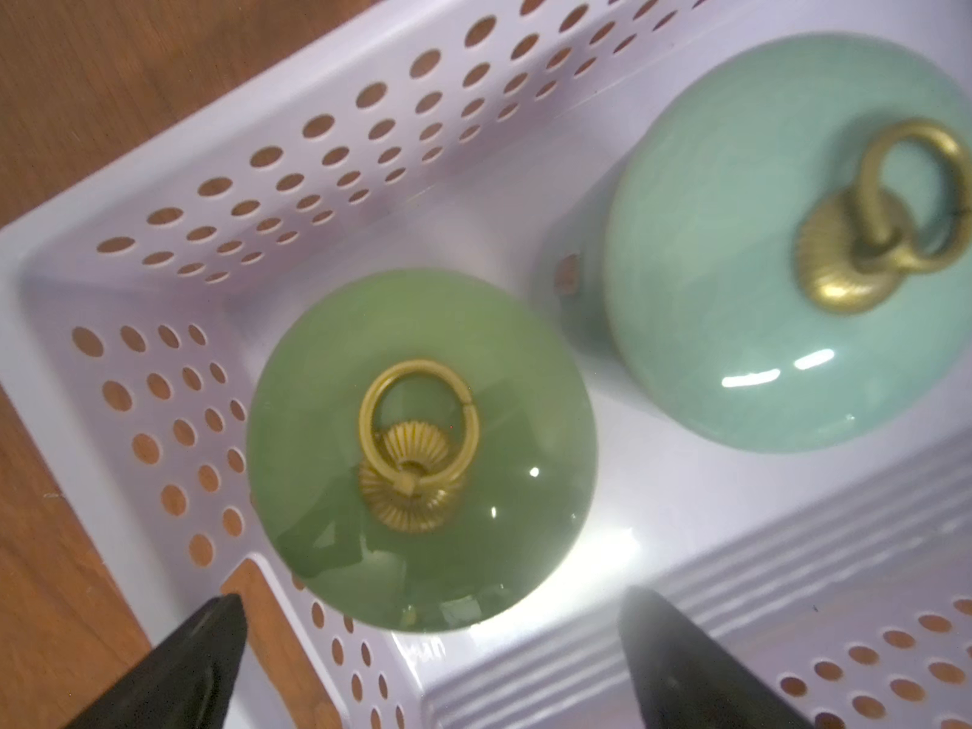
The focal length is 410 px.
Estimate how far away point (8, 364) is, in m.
0.097
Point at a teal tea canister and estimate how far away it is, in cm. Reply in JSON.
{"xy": [423, 423], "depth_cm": 8.3}
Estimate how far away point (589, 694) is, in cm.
19.2
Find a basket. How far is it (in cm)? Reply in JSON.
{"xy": [423, 143], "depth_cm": 13.5}
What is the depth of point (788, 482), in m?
0.178
